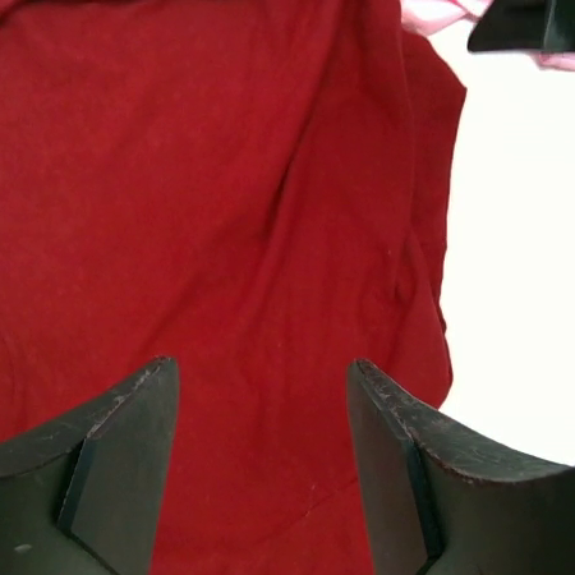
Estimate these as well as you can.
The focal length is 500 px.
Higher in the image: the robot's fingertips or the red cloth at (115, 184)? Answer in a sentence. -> In the image, the red cloth at (115, 184) appears higher than the robot's fingertips.
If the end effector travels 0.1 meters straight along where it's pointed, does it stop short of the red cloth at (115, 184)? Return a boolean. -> True
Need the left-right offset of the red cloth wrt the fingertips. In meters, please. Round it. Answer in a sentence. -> The left/right gap between the gripper fingers and the red cloth measures 0.11 meters left.
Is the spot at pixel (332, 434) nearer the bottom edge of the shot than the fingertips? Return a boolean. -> True.
